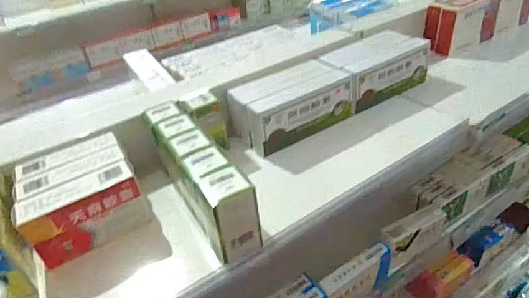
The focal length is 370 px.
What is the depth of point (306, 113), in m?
0.583
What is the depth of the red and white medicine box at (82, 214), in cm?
45.4
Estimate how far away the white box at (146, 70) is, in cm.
69.4
